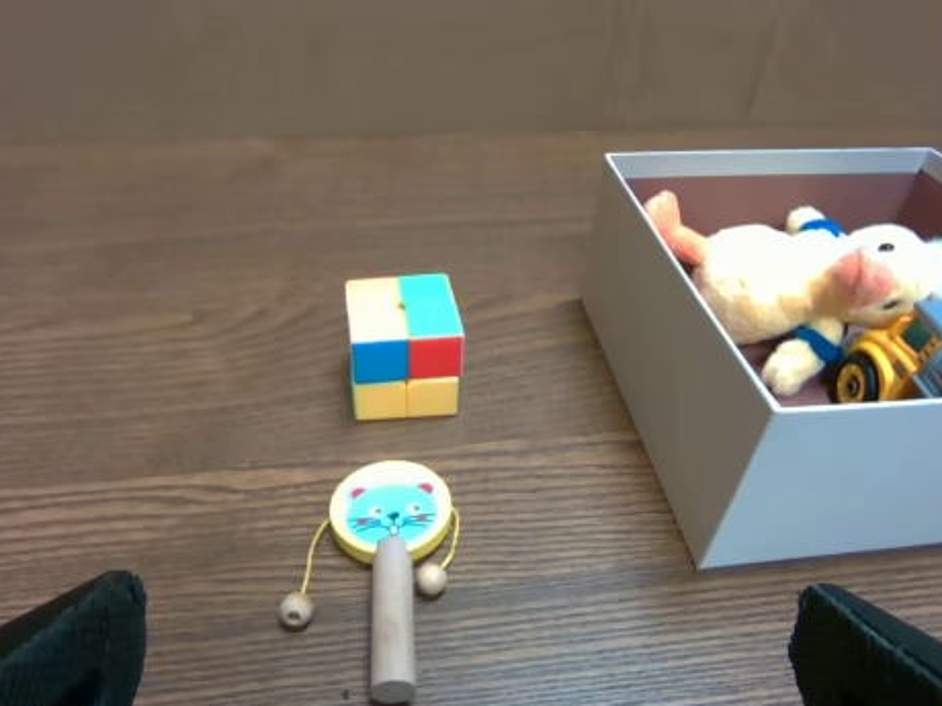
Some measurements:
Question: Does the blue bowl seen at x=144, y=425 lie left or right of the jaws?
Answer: Not in frame.

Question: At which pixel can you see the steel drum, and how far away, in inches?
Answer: No steel drum visible.

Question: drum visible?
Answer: Yes.

